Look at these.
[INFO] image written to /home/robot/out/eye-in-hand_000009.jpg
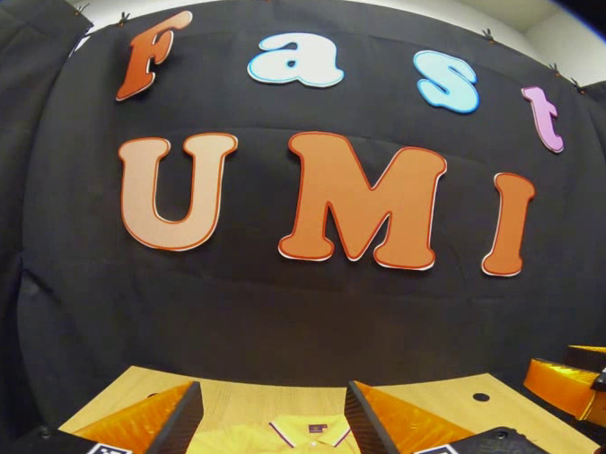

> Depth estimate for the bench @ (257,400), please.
Roughly 55.7 cm
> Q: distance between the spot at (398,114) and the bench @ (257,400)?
Roughly 85.4 cm
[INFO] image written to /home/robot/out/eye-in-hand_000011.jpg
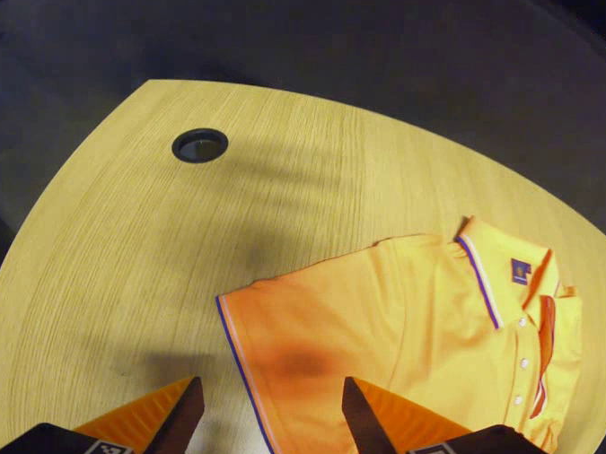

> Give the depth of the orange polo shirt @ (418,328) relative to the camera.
Roughly 19.7 cm
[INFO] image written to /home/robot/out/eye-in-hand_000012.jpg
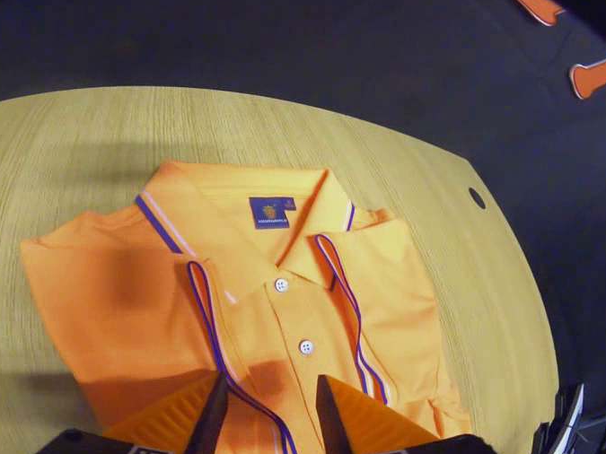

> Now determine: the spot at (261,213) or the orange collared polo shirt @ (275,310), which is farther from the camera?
The spot at (261,213)
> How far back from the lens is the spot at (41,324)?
Roughly 10.2 cm
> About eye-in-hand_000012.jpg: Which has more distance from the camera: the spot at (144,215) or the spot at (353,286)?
The spot at (353,286)
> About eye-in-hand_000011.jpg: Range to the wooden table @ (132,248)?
Roughly 19.8 cm
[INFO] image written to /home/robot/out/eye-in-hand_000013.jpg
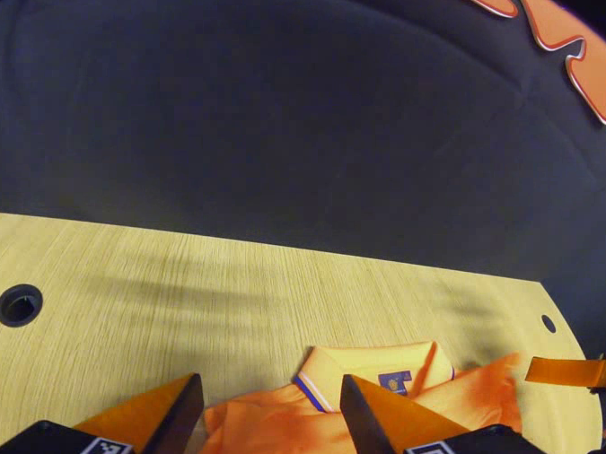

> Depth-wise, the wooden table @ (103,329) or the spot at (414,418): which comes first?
The spot at (414,418)
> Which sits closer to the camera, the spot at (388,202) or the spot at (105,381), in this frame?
The spot at (105,381)
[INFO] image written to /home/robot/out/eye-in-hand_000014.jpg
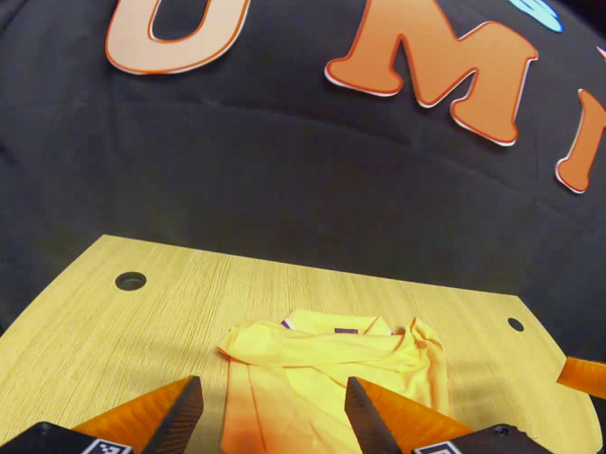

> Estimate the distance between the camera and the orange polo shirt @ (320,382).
Roughly 30.5 cm
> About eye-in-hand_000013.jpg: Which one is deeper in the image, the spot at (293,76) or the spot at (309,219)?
The spot at (309,219)
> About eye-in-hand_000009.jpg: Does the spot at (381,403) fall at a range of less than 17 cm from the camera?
Yep
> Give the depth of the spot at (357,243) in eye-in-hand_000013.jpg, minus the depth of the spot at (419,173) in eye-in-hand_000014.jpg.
-11.3 cm
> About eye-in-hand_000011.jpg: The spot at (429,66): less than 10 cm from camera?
Nope
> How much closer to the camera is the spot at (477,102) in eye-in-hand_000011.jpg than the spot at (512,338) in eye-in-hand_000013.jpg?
5.4 cm
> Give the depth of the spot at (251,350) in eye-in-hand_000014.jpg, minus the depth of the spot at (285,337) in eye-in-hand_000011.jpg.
15.0 cm
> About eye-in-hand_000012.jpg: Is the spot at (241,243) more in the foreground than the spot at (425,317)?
Yep
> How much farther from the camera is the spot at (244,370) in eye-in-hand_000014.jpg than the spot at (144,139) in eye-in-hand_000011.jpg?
4.4 cm
